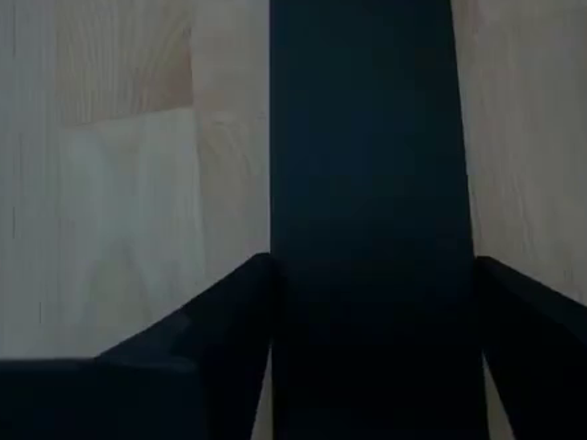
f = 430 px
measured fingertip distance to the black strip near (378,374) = 24 mm.
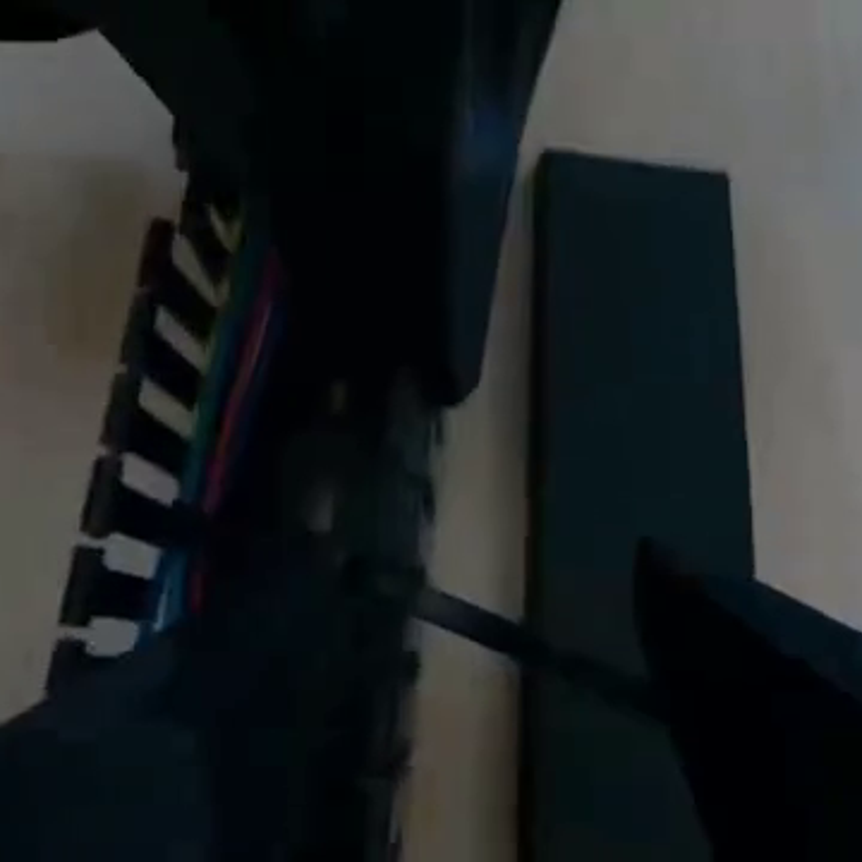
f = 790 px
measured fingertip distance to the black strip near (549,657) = 67 mm.
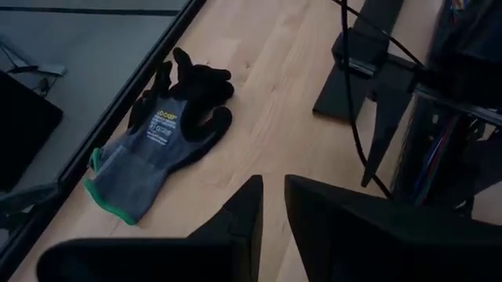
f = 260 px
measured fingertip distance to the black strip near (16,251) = 369 mm.
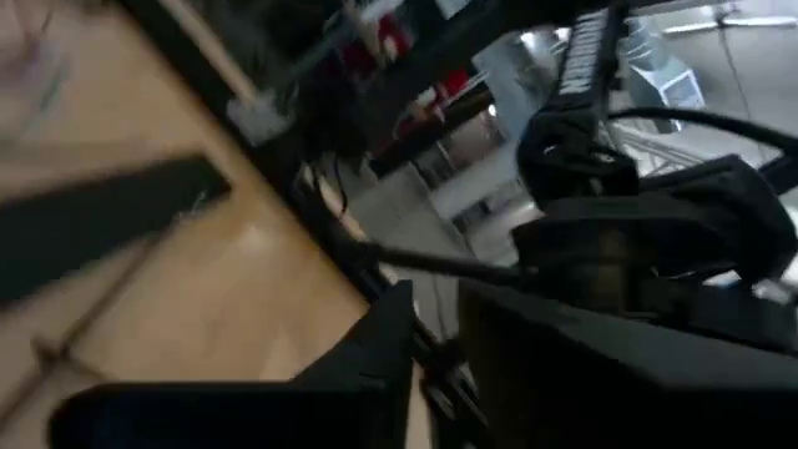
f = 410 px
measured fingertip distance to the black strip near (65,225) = 226 mm.
